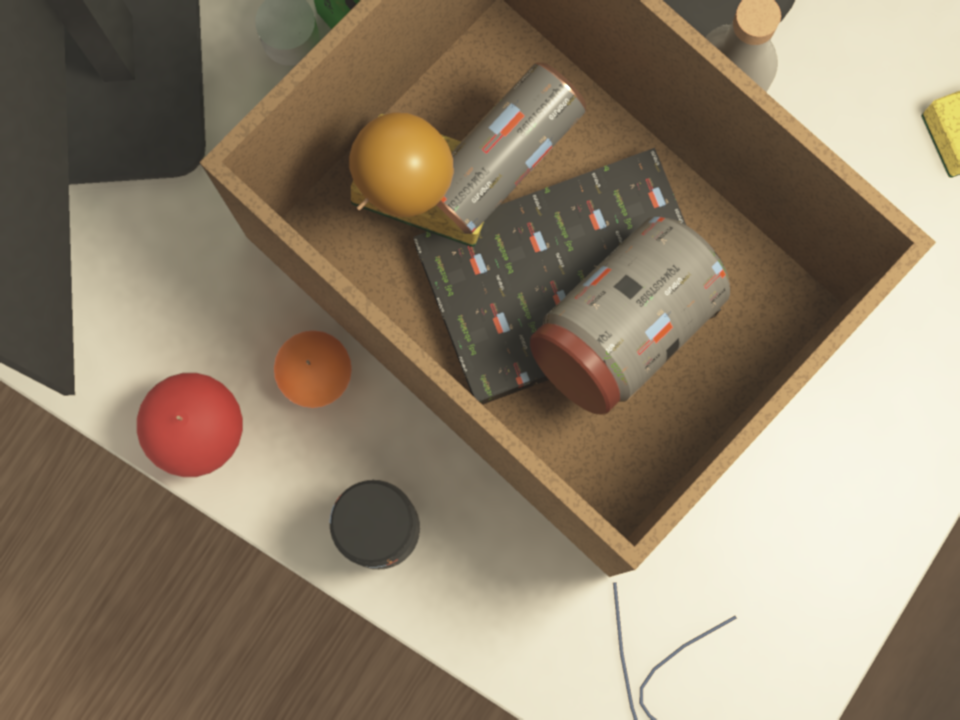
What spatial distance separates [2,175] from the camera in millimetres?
1005

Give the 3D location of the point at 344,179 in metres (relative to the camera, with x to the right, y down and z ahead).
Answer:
(-0.111, -0.147, 1.311)

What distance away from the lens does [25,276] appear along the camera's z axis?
1.042 meters

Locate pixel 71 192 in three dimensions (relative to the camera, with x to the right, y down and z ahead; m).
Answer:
(-0.334, -0.137, 1.312)

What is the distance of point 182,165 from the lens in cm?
130.5

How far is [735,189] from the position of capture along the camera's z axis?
1.270 meters

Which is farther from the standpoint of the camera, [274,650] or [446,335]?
[274,650]

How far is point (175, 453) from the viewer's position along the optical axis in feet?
3.972

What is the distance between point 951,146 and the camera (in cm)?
128.1

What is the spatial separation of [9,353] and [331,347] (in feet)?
1.002

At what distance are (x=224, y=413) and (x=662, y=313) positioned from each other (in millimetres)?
339

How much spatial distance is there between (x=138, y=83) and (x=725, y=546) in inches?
23.82

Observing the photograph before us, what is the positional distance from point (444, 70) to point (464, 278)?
185 mm

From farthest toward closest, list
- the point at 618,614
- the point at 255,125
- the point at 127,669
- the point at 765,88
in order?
the point at 127,669
the point at 618,614
the point at 765,88
the point at 255,125

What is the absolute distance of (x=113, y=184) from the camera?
1313 millimetres

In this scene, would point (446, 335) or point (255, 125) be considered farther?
point (446, 335)

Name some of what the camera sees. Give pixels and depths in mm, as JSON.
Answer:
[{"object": "can", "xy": [509, 145], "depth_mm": 1184}]

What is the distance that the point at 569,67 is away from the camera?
1.325m
